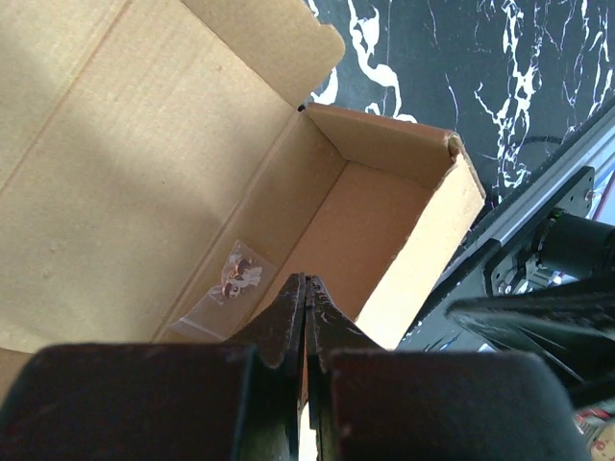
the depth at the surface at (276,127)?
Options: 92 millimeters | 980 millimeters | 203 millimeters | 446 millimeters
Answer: 203 millimeters
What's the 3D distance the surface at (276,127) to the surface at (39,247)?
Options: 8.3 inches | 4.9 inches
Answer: 4.9 inches
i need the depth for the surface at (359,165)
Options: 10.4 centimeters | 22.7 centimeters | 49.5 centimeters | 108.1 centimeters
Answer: 22.7 centimeters
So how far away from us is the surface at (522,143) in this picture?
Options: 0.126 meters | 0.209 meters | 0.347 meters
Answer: 0.347 meters
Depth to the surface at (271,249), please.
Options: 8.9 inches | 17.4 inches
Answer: 8.9 inches
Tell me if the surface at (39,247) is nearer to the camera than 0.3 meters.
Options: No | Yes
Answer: Yes
